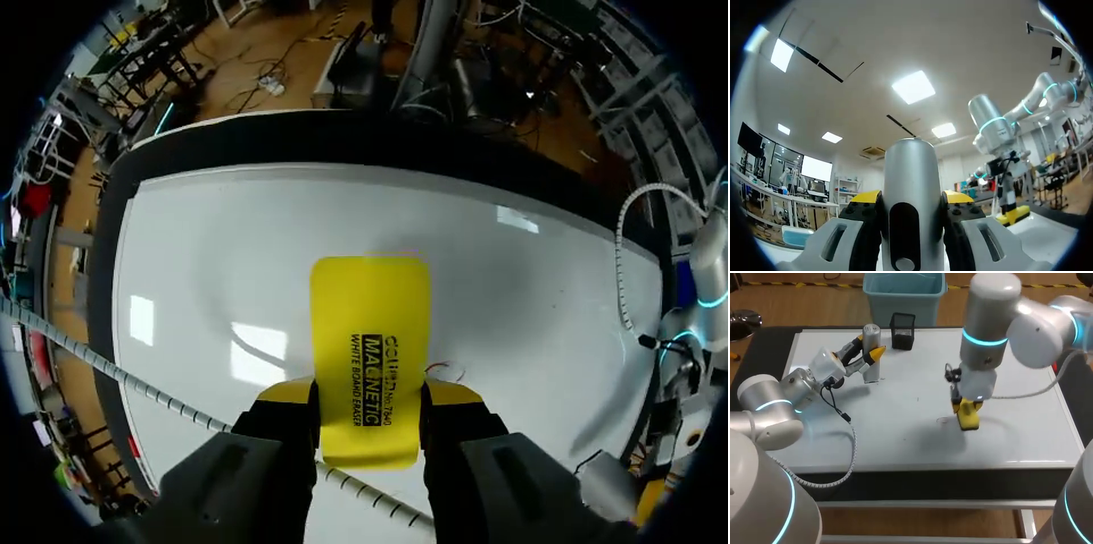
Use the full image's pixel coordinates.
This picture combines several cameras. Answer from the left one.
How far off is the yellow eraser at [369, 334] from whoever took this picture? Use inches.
3.5
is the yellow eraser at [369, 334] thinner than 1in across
no
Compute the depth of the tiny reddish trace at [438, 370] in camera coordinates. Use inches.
6.7
